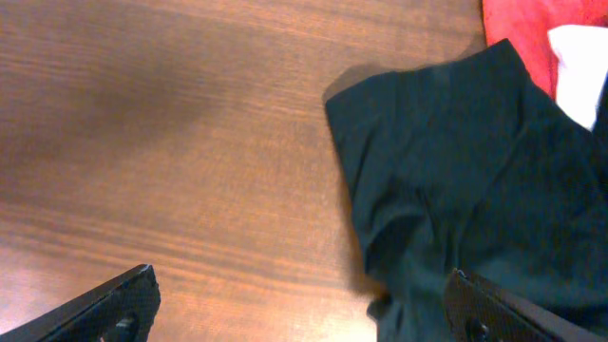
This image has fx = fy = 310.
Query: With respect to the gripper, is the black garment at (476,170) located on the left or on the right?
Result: right
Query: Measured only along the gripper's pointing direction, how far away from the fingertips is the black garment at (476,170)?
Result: roughly 219 mm
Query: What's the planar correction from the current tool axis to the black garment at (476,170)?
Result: 181 mm to the right, then 62 mm down
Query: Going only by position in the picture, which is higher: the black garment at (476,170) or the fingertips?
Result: the black garment at (476,170)
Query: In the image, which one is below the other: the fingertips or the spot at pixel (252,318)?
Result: the spot at pixel (252,318)
